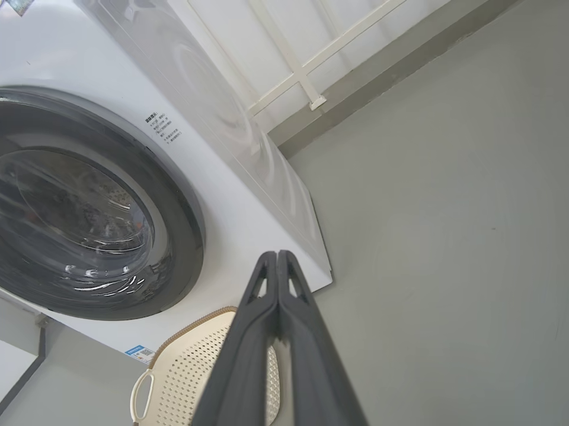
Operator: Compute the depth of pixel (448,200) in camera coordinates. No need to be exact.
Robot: 61 centimeters
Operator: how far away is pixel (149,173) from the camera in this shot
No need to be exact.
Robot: 39 centimeters
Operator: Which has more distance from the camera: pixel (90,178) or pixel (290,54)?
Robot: pixel (290,54)
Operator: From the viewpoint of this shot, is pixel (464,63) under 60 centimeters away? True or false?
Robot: false
